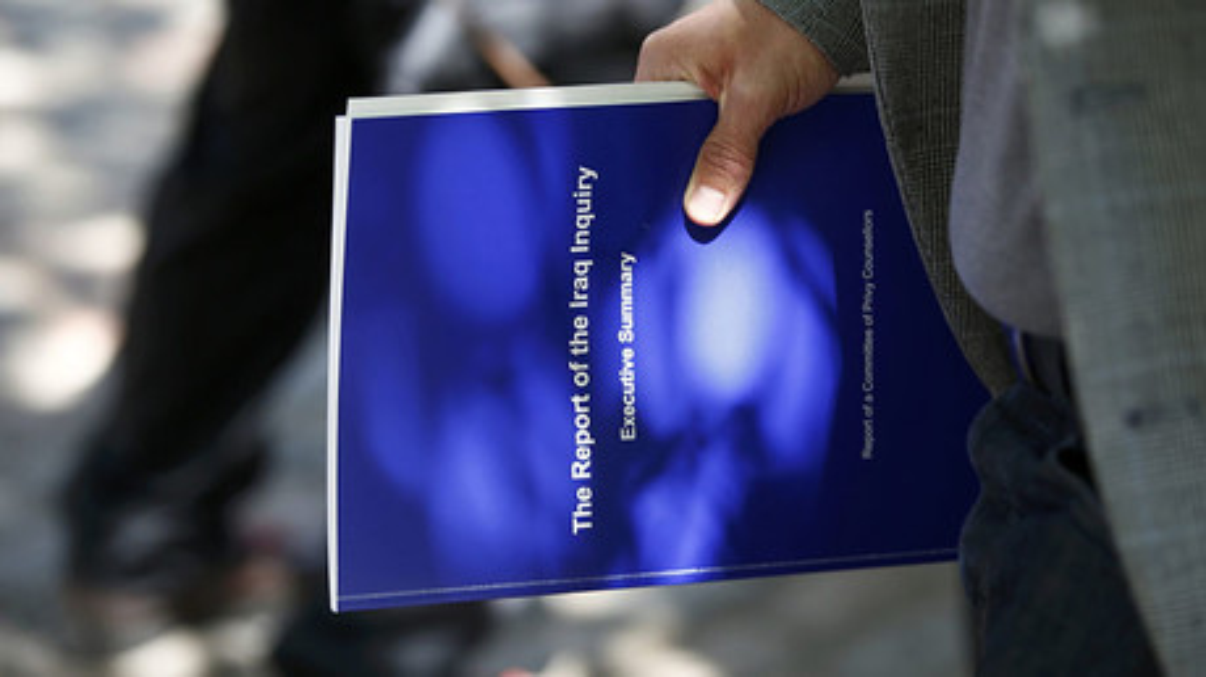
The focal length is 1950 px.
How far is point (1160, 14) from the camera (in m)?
0.610
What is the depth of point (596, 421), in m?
0.813
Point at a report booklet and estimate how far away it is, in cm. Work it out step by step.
Pixel: (627, 352)
Endpoints: (334, 321), (984, 394)
Size in pixels = √((984 − 334)² + (394 − 321)²) = 654 px
Physical size ≈ 27.3 cm
Distance = focal length × physical size / size in pixels = 1950 × 27.3 / 654 = 81.4 cm
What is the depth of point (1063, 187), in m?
0.612
